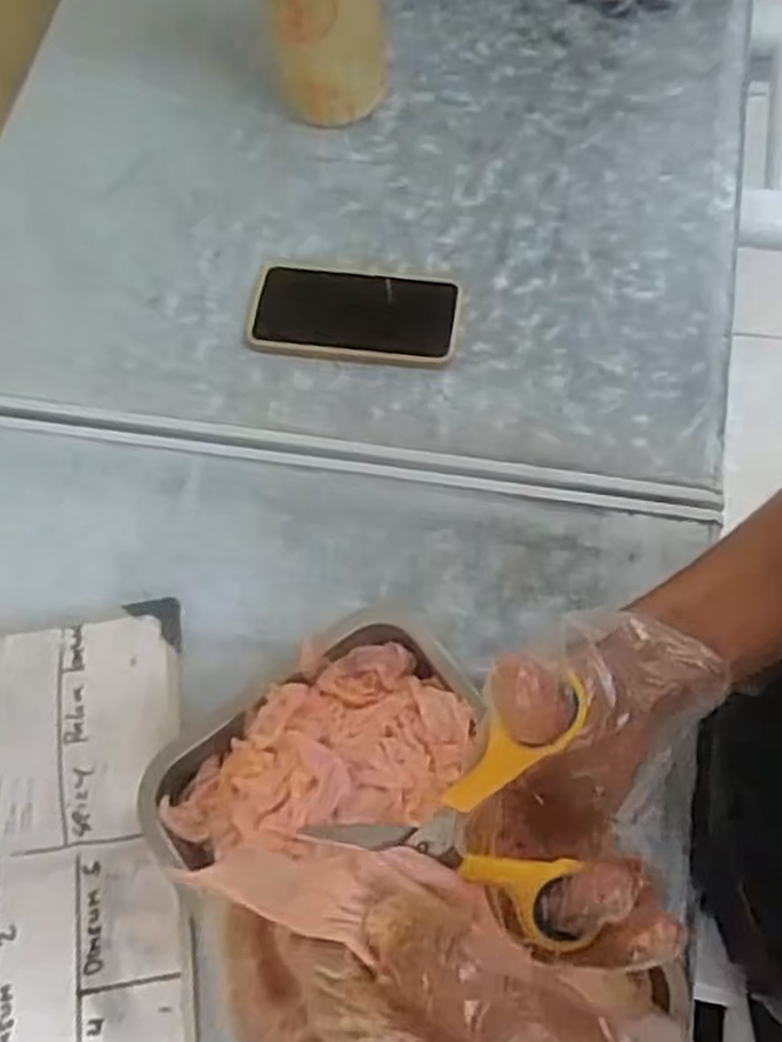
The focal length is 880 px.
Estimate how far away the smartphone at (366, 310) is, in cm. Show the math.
Edge pixels: (252, 308), (455, 328)
Actual size parallel to the image plane ~ 16.5 cm
Size in pixels = sqrt((455 - 252)**2 + (328 - 308)**2) = 204 px
Distance = focal length * actual size / size in pixels = 880 * 16.5 / 204 = 71.2 cm
